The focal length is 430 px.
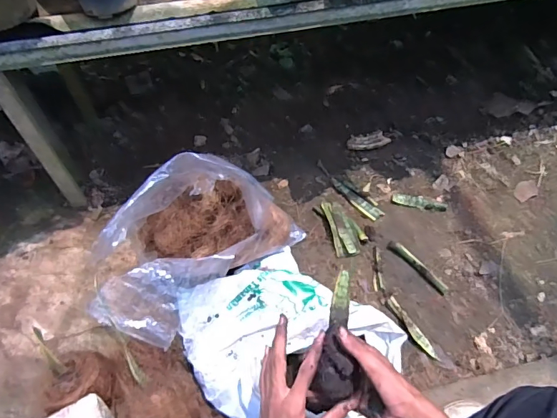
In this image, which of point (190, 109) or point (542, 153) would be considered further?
point (190, 109)

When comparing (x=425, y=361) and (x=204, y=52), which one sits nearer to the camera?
(x=425, y=361)

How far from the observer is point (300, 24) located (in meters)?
0.823

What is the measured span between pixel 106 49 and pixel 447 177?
81.0 centimetres

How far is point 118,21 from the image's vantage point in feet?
2.605

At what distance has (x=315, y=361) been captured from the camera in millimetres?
539

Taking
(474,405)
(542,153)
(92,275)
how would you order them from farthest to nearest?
(542,153) > (92,275) > (474,405)

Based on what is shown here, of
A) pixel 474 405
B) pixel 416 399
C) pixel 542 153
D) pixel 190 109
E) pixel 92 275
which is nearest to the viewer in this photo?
pixel 416 399

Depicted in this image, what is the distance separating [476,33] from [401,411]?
1340 mm

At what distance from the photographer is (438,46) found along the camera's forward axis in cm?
143.3

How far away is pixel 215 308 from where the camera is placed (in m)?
0.817

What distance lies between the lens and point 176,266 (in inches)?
28.15

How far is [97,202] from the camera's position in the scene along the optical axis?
3.536 feet

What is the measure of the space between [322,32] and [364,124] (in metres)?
0.348

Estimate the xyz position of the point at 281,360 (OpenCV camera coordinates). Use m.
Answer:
(0.003, 0.193, 0.551)

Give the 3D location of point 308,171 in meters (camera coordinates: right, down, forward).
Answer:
(0.076, -0.096, 1.106)

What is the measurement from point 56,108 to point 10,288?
0.660 m

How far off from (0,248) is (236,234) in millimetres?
599

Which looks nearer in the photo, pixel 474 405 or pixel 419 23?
pixel 474 405

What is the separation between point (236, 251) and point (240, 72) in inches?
30.85

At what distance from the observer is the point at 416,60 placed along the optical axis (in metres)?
1.426

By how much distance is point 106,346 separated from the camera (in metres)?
0.823

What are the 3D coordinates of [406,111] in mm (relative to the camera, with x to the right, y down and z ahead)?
(392, -300, 1326)
